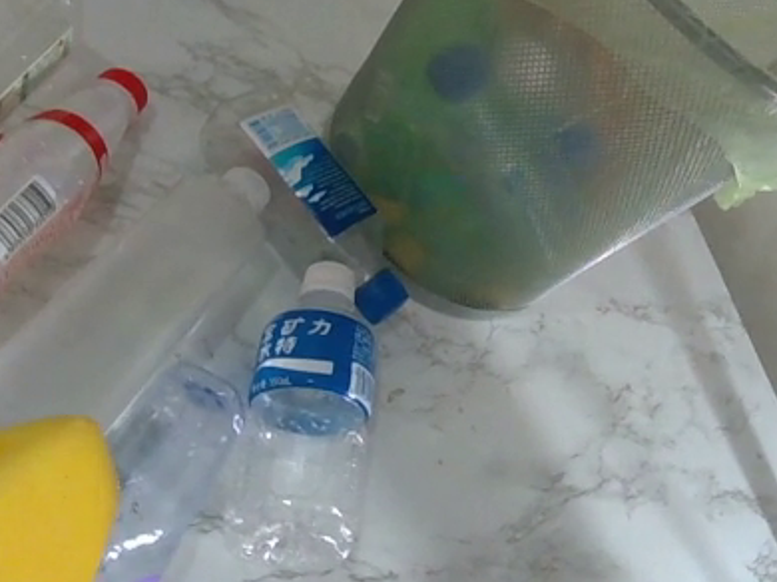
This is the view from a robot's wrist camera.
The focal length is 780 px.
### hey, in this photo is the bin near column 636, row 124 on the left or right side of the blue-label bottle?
right

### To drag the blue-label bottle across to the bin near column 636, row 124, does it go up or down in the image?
up

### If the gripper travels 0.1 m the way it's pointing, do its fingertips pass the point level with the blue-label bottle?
No

